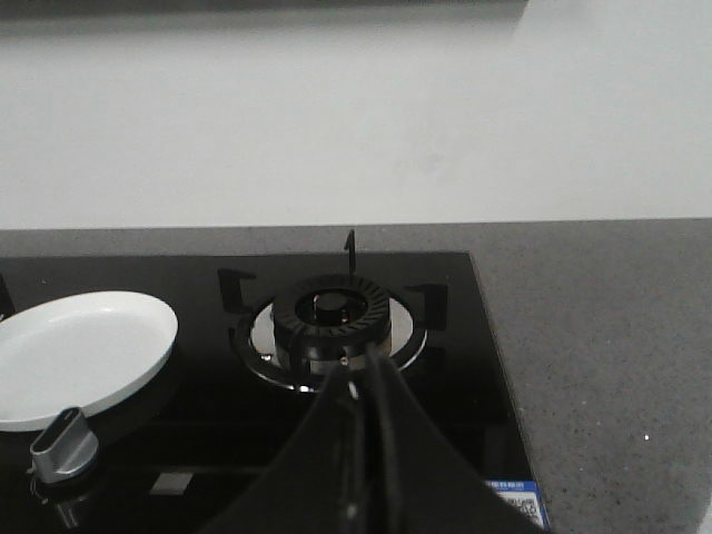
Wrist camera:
Gripper needs to go left or right to reach the glossy black cooktop?
left
What distance along the pointing axis separates the jaws from the glossy black cooktop?
9.0 inches
in the cam frame, jaws up or down toward the glossy black cooktop
down
